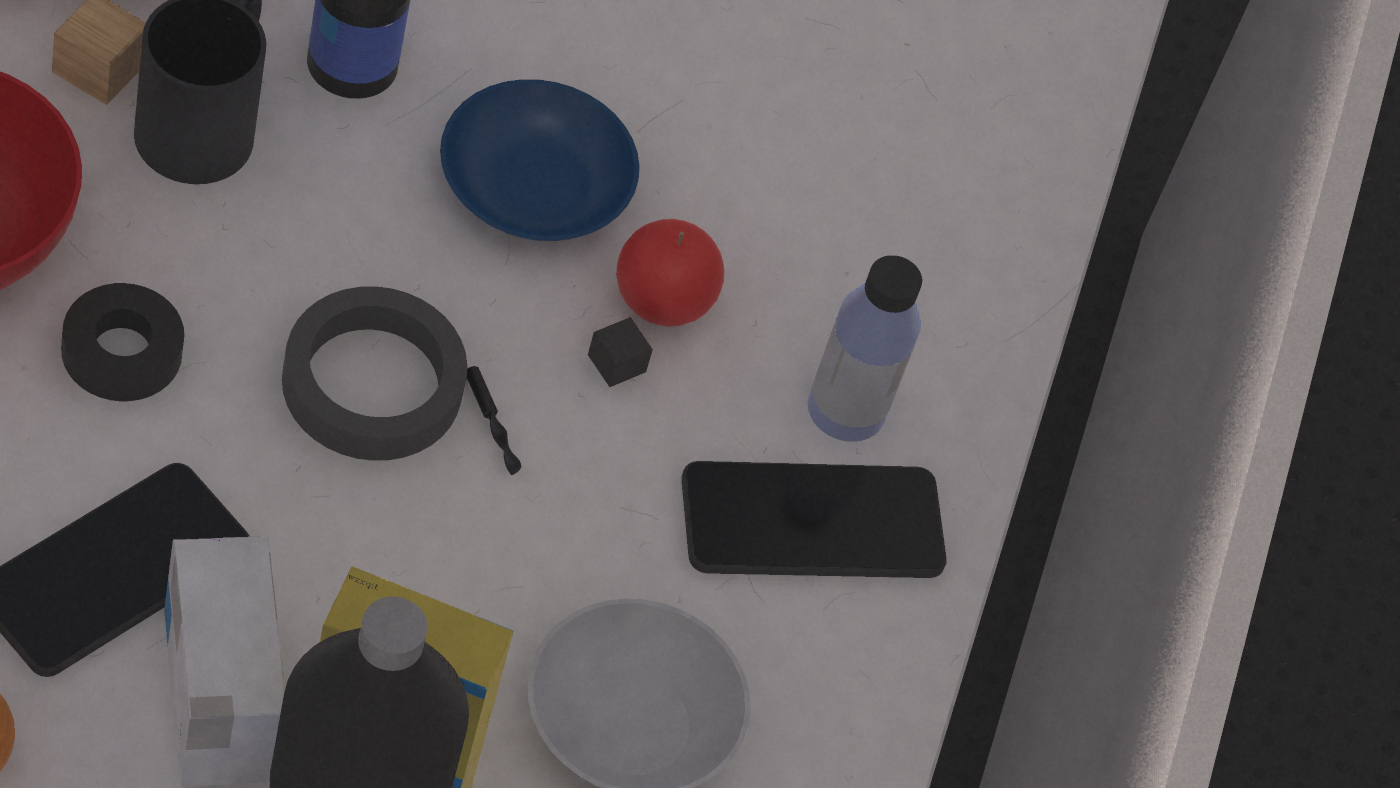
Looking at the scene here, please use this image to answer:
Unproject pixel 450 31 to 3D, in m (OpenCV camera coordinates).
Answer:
(-0.152, -0.221, 2.356)

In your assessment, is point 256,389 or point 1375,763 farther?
point 1375,763

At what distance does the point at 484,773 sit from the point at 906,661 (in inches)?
9.96

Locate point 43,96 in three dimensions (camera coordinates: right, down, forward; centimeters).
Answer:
(-37.3, -16.9, 219.5)

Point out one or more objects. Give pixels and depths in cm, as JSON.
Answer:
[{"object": "box", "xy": [223, 659], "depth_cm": 200.1}]

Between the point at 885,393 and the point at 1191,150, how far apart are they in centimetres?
91.8

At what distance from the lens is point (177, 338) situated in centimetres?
217.4

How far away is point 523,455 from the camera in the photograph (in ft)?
7.200

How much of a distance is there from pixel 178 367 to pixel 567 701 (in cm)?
29.8

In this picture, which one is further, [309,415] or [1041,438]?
[1041,438]

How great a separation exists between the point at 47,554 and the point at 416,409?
223 mm

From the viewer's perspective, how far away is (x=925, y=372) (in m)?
2.277

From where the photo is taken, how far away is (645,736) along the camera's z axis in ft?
6.897

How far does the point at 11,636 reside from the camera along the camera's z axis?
2.064 metres

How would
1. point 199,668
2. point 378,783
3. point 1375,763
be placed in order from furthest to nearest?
point 1375,763, point 199,668, point 378,783

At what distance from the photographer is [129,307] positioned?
218.0 centimetres

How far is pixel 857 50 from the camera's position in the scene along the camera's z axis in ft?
7.891

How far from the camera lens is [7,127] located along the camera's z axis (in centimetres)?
221.8
